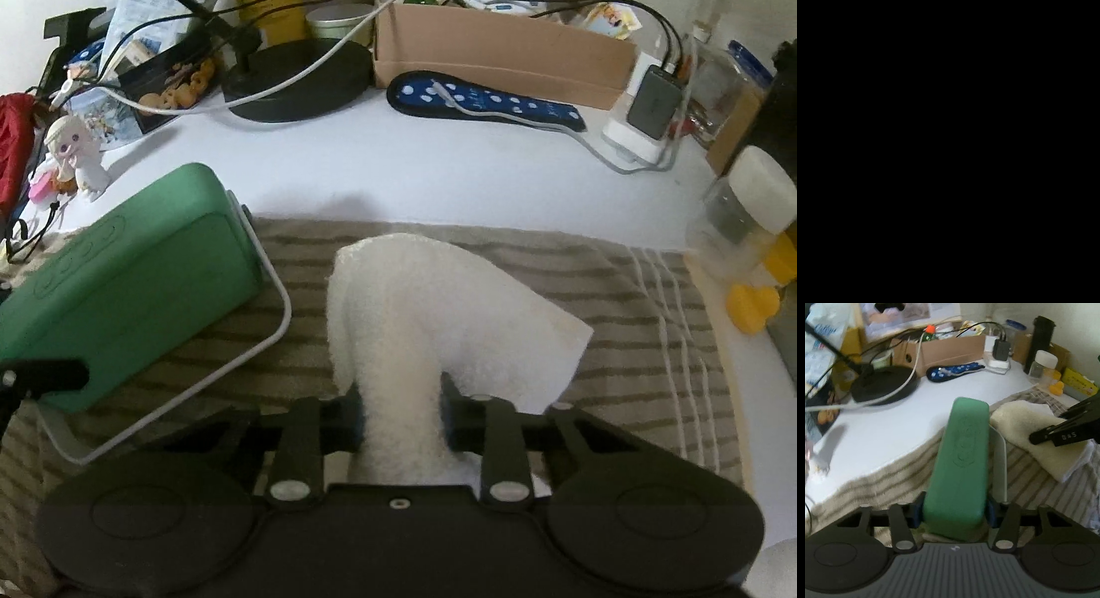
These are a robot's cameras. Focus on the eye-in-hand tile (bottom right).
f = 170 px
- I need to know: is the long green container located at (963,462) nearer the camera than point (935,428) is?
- Yes.
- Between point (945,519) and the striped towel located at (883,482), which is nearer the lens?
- point (945,519)
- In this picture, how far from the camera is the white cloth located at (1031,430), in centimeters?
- It's roughly 23.8cm from the lens.
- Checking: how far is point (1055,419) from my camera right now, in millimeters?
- It's 207mm away.
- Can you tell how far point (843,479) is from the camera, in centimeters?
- Depth: 21.0cm.
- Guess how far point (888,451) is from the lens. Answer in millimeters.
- I'd say 249mm.
